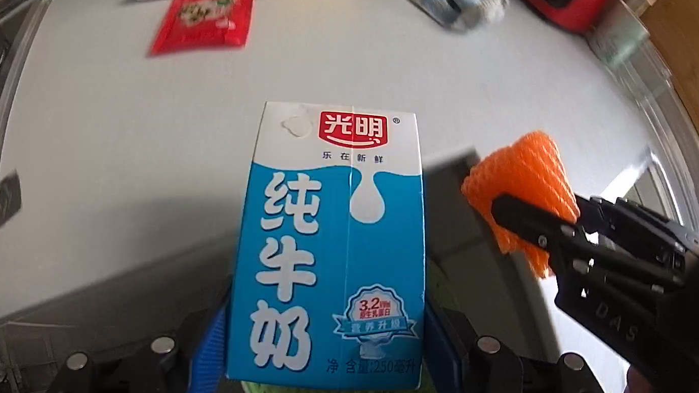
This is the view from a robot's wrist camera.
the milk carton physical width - 0.061 meters
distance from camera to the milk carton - 0.094 meters
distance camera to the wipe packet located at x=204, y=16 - 0.243 meters
